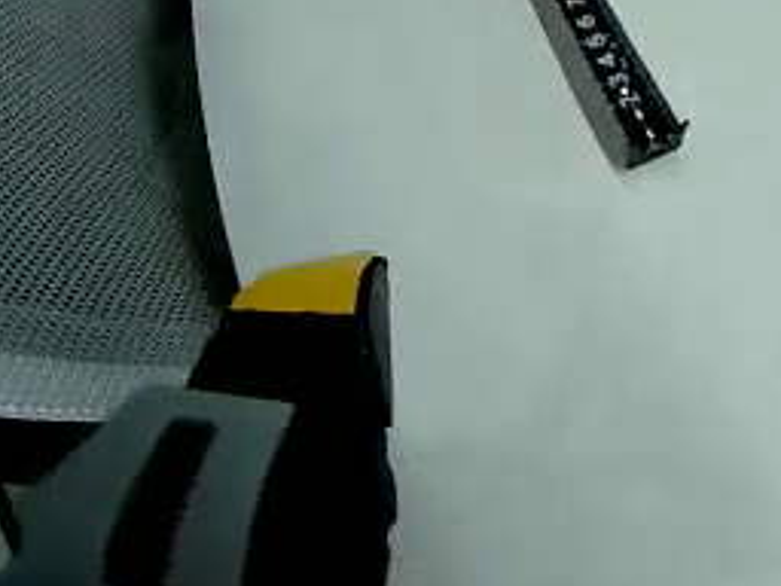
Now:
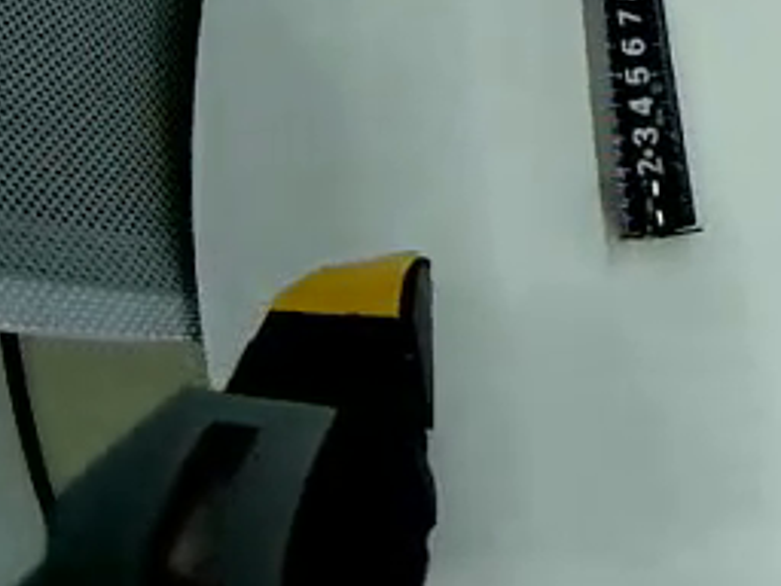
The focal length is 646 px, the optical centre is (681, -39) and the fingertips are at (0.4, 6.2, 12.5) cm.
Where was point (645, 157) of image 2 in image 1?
[622, 94]
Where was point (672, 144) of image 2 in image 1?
[641, 78]
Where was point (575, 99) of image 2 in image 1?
[553, 87]
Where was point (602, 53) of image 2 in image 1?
[566, 36]
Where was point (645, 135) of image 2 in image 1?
[617, 79]
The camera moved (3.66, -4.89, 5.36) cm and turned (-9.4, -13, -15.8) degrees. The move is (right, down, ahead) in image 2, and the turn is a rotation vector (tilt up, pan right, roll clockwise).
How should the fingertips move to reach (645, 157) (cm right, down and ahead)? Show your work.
In image 1: (622, 94)
Lens distortion: small
Without the rotation = (622, 94) rotated by (9.4, 13, 15.8) degrees = (748, -14)
Shift in y = -14 - 157 = -171 px
Pixels from centre = -14 - (-39) = 25 px
Depth = (focal length * move down - pixels from centre * move ahead) / shift = (646 * (-4.89) - 25 * 5.36) / (-171) = (-3158.94 - 134) / (-171) = -3292.94 / (-171) = 19.3 cm
Right of the camera: about -1.1 cm
Down from the camera: about 6.0 cm
Offset = (right, down, depth) - fingertips = (-1.1, 6.0, 19.3) - (0.4, 6.2, 12.5) = (-1.5, -0.2, 6.8) cm
Would the fingertips close on that exact spot? no
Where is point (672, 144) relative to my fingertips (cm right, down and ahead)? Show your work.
In image 1: (641, 78)
Lens distortion: small
Without the rotation = (641, 78) rotated by (9.4, 13, 15.8) degrees = (771, -23)
Shift in y = -23 - 144 = -167 px
Pixels from centre = -23 - (-39) = 16 px
Depth = (focal length * move down - pixels from centre * move ahead) / shift = (646 * (-4.89) - 16 * 5.36) / (-167) = (-3158.94 - 85.76) / (-167) = -3244.7 / (-167) = 19.4 cm
Right of the camera: about -0.3 cm
Down from the camera: about 5.7 cm
Offset = (right, down, depth) - fingertips = (-0.3, 5.7, 19.4) - (0.4, 6.2, 12.5) = (-0.7, -0.5, 6.9) cm
Would the fingertips close on that exact spot? no
